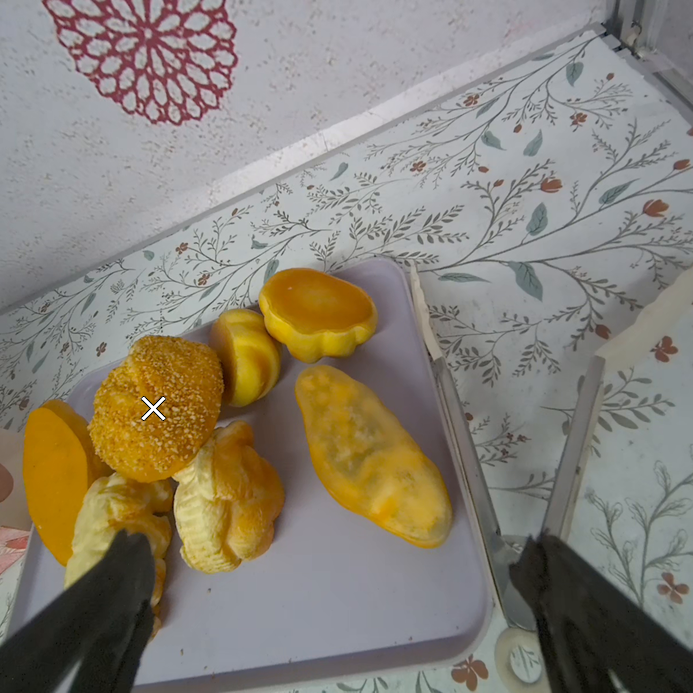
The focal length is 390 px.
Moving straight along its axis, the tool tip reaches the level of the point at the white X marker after 12.7 cm.
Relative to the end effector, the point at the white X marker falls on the left.
